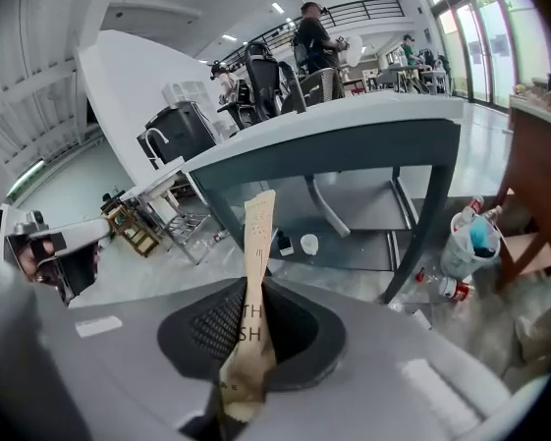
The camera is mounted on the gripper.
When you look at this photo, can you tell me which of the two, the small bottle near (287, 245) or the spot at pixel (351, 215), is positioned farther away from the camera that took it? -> small bottle near (287, 245)
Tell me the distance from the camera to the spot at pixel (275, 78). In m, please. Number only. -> 1.033
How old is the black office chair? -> I can't tell the chair's age from a photo.
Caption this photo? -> A wide-angle view of a bright workshop-like room with a tan strip in front, a table, and people in the background.
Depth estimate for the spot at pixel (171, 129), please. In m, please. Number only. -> 1.147
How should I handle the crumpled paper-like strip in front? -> Grip it gently by its middle.
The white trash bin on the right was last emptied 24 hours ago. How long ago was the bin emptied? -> 24 hours ago
